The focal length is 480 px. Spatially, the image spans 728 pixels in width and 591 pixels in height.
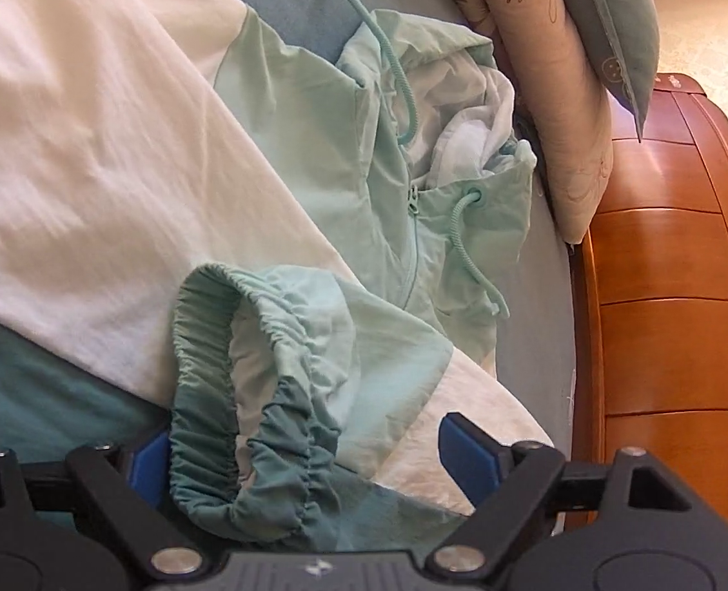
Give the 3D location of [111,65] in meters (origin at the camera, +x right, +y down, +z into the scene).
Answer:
(-0.072, -0.068, 0.115)

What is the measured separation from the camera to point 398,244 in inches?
10.76

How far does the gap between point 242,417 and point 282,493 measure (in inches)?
1.05

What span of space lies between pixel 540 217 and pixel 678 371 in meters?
0.460

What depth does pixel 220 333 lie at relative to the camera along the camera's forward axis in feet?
0.459

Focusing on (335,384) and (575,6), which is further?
(575,6)

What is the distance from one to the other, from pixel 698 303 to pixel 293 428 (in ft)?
3.637

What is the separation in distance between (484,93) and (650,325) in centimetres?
78.8

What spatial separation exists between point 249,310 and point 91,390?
53mm

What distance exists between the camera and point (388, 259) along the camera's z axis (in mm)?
266

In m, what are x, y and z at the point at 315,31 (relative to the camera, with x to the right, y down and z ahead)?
(-0.027, -0.165, 0.266)

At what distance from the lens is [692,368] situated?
84.3 centimetres

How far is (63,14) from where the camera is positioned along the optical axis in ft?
0.322

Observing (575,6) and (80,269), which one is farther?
(575,6)

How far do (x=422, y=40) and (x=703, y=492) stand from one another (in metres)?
0.937

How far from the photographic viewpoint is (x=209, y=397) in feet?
0.428

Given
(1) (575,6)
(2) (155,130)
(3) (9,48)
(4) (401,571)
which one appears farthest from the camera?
(1) (575,6)

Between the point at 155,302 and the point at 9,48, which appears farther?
the point at 155,302

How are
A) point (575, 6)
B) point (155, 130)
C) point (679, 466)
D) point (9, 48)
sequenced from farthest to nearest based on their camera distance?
point (679, 466), point (575, 6), point (155, 130), point (9, 48)

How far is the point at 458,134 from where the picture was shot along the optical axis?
13.97 inches

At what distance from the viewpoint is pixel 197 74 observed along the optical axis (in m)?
0.143

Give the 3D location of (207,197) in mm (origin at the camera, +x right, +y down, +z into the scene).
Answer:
(-52, -33, 153)

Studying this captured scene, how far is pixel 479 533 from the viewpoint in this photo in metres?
0.068
